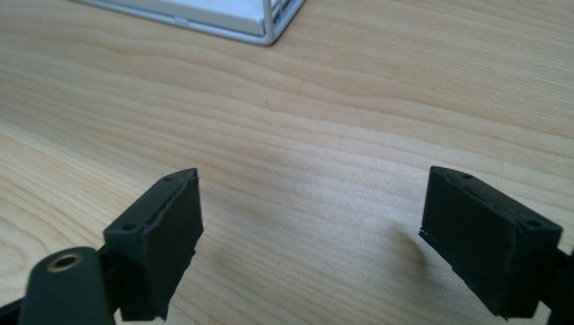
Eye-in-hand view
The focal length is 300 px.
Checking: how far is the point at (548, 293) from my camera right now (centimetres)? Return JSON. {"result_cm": 6}
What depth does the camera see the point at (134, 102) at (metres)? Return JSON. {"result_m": 0.15}
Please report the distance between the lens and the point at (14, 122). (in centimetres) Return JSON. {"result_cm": 15}
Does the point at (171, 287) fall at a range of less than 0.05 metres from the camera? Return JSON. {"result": false}
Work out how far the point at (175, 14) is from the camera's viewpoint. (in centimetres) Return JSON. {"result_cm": 18}
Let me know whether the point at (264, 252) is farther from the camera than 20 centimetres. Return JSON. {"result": false}
